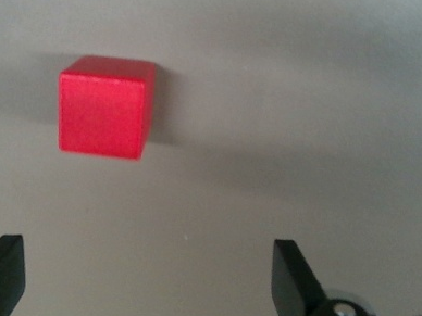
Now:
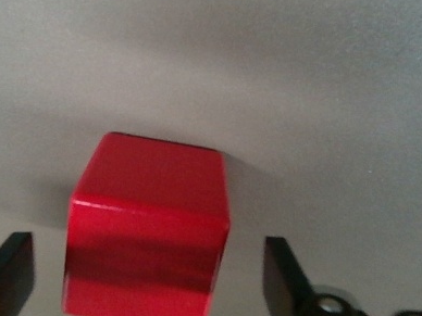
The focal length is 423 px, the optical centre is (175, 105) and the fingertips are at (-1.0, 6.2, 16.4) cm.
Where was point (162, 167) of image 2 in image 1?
[116, 65]
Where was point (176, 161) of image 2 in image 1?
[125, 65]
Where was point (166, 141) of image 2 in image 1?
[121, 59]
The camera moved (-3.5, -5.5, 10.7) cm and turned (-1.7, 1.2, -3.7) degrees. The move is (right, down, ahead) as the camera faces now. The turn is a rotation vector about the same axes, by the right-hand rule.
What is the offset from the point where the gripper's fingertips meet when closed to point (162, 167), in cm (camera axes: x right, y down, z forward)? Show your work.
In image 1: (116, 65)
Lens distortion: small
With the camera's turn undone = (116, 65) rotated by (1.7, -1.2, 3.7) degrees = (110, 48)
Parallax in y = 48 - 167 = -119 px
Pixels from centre = 48 - 105 = -57 px
Depth = (focal length · move down - pixels from centre · move ahead) / parallax = (423 · (-5.5) - (-57) · 10.7) / (-119) = (-2326.5 - (-609.9)) / (-119) = -1716.6 / (-119) = 14.4 cm
Right of the camera = (x - centre x) · depth / focal length = (162 - 175) · 14.4 / 423 = -0.4 cm
Down from the camera = (y - centre y) · depth / focal length = (167 - 105) · 14.4 / 423 = 2.1 cm
From the fingertips = (right, down, depth) - fingertips = (-0.4, 2.1, 14.4) - (-1.0, 6.2, 16.4) = (0.6, -4.1, -2.0) cm
Between the fingers? no
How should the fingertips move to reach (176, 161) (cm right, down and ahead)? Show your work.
In image 1: (125, 65)
Lens distortion: small
With the camera's turn undone = (125, 65) rotated by (1.7, -1.2, 3.7) degrees = (119, 49)
Parallax in y = 49 - 161 = -112 px
Pixels from centre = 49 - 105 = -56 px
Depth = (focal length · move down - pixels from centre · move ahead) / parallax = (423 · (-5.5) - (-56) · 10.7) / (-112) = (-2326.5 - (-599.2)) / (-112) = -1727.3 / (-112) = 15.4 cm
Right of the camera = (x - centre x) · depth / focal length = (176 - 175) · 15.4 / 423 = 0.0 cm
Down from the camera = (y - centre y) · depth / focal length = (161 - 105) · 15.4 / 423 = 2.0 cm
From the fingertips = (right, down, depth) - fingertips = (0.0, 2.0, 15.4) - (-1.0, 6.2, 16.4) = (1.0, -4.2, -1.0) cm
Between the fingers? no
